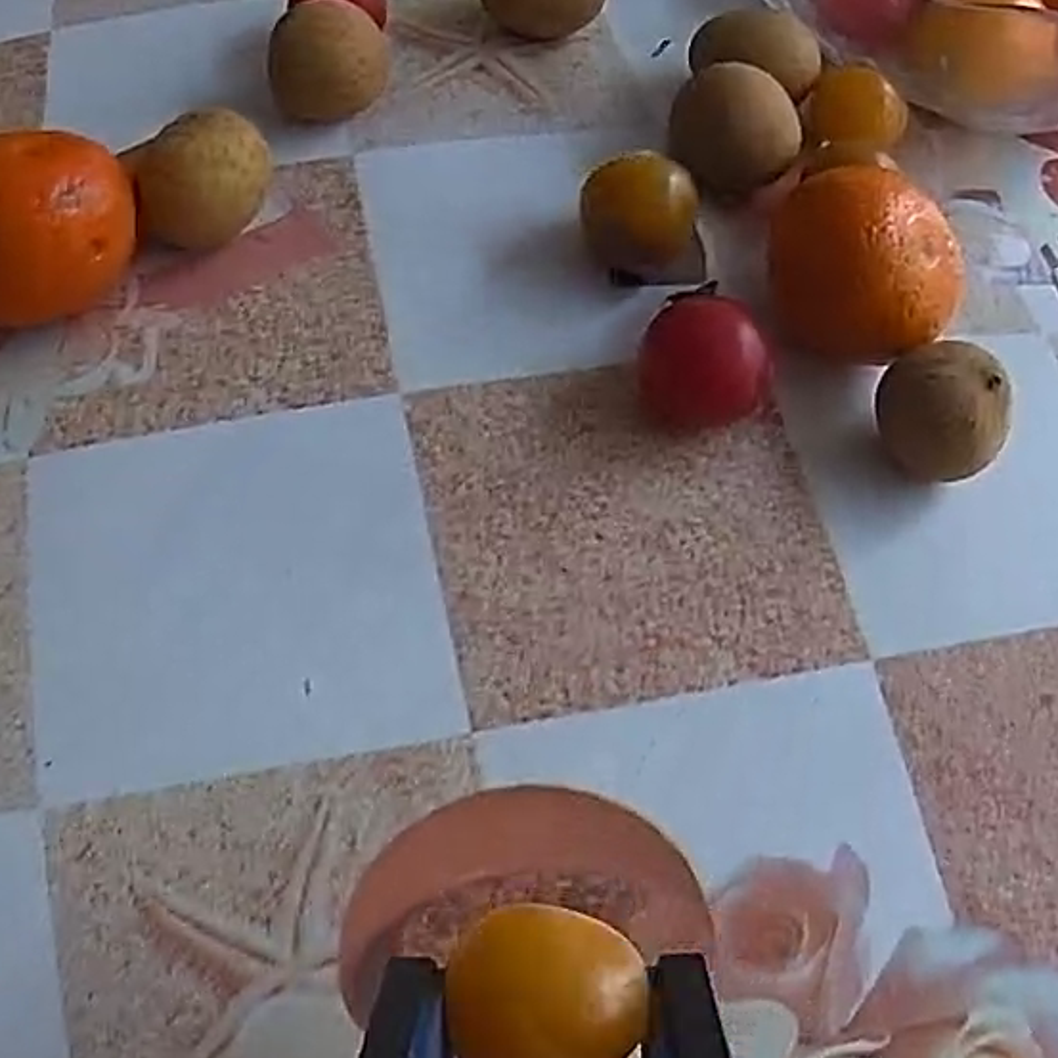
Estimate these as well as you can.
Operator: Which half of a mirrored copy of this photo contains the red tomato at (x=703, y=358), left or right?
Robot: left
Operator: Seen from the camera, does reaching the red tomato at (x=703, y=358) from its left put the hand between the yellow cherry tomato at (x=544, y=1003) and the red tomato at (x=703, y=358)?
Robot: yes
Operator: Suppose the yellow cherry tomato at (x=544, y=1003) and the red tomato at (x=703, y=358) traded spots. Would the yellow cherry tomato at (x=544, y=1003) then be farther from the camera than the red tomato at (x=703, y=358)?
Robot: yes
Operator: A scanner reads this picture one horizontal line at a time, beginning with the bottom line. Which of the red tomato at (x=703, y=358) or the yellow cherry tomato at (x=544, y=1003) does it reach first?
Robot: the yellow cherry tomato
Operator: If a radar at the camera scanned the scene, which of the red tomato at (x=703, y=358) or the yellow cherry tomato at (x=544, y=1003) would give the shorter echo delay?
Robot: the yellow cherry tomato
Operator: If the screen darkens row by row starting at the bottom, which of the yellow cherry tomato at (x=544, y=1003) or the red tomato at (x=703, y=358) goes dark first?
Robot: the yellow cherry tomato
